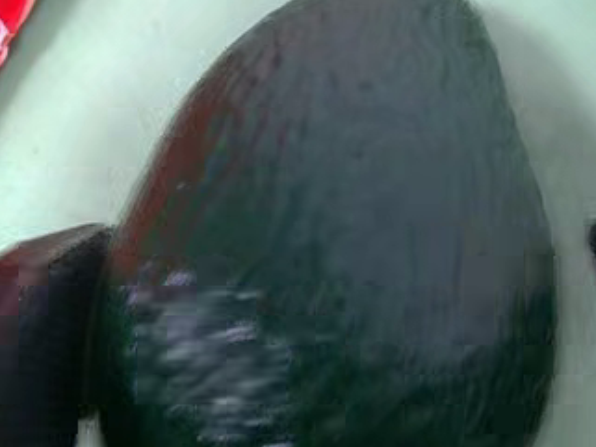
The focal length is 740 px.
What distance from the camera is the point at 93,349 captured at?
8.2 centimetres

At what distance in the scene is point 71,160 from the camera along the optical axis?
0.434ft

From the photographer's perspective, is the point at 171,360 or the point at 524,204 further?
the point at 524,204

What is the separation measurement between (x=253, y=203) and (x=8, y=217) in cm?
7.2

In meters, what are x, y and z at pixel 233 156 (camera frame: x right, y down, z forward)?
(-0.007, -0.007, 0.080)

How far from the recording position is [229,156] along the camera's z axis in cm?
8.1

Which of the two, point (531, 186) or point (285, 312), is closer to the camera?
point (285, 312)

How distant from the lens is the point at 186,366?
0.07m

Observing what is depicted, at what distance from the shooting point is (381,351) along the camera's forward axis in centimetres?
7.2

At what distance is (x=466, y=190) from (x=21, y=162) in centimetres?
8.6

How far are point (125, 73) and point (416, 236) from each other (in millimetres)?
78

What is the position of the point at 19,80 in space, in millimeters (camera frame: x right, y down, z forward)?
(-53, -27, 138)

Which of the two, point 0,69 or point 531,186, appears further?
point 0,69

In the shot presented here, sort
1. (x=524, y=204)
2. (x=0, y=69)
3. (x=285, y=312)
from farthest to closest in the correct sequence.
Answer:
(x=0, y=69), (x=524, y=204), (x=285, y=312)

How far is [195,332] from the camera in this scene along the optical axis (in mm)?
73

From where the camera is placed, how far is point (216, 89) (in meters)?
0.09

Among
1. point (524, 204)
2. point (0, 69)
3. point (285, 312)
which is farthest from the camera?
point (0, 69)

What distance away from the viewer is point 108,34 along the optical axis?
0.14m

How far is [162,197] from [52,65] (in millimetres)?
68

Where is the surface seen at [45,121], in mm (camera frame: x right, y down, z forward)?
(-47, -19, 135)

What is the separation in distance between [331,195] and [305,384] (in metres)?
0.02

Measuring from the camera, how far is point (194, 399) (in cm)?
7.1
